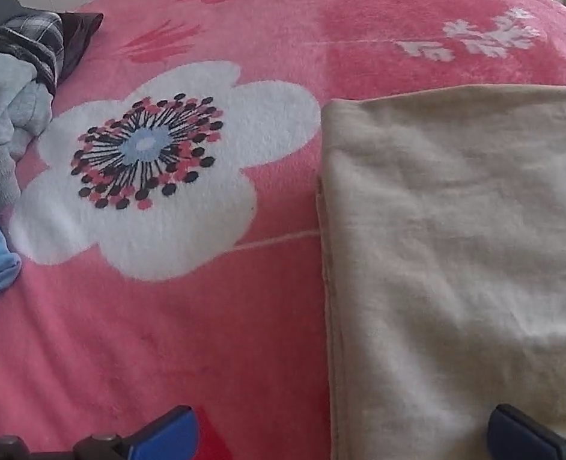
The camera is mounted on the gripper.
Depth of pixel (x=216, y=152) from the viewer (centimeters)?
approximately 29.8 centimetres
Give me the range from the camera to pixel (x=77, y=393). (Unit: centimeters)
approximately 19.0 centimetres
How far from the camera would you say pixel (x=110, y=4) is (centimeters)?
approximately 64.0 centimetres
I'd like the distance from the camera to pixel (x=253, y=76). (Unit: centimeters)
approximately 35.4 centimetres
